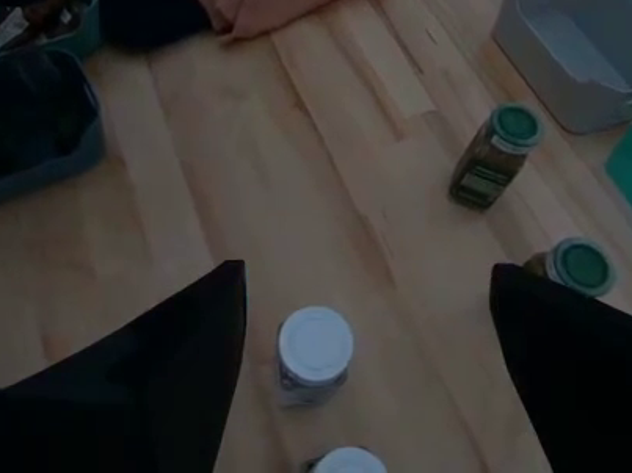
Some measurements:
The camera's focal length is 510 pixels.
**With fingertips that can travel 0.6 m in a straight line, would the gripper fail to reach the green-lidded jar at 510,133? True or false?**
False

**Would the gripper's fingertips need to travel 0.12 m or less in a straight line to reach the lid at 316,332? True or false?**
False

